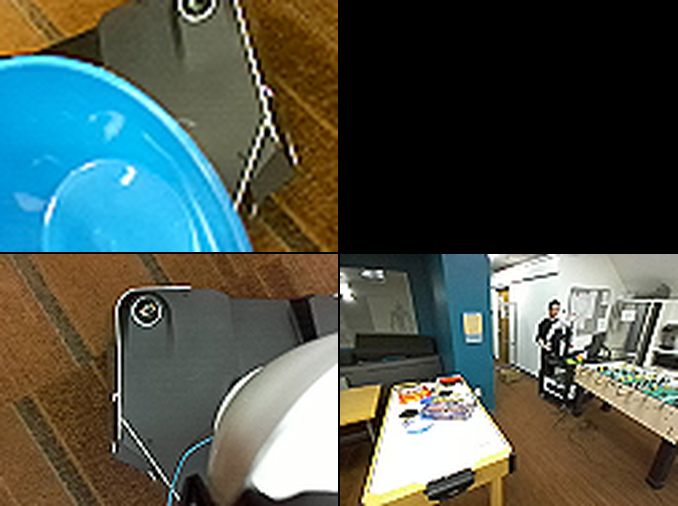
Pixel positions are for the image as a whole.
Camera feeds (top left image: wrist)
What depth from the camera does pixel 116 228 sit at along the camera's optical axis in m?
0.178

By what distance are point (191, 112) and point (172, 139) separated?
0.341m

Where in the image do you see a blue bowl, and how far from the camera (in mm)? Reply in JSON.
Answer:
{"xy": [53, 212], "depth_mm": 195}

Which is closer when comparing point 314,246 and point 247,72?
point 247,72

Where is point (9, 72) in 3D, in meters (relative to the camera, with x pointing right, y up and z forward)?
(-0.070, 0.024, 0.149)

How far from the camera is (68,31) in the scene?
91.0 cm

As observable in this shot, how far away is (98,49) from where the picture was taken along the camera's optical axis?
0.556 m

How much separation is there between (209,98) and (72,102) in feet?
1.070

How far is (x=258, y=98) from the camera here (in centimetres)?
45.6

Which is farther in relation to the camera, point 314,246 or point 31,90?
point 314,246

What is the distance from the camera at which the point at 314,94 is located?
26.44 inches

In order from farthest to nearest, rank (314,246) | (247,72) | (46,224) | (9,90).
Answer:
(314,246)
(247,72)
(46,224)
(9,90)

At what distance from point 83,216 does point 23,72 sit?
0.084m

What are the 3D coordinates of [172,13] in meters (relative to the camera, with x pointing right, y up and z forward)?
(0.006, 0.166, 0.492)

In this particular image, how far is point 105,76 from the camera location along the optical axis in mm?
142

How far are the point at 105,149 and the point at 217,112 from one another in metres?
0.304

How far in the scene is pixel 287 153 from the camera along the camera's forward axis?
0.495 metres

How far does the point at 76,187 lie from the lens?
7.54 inches
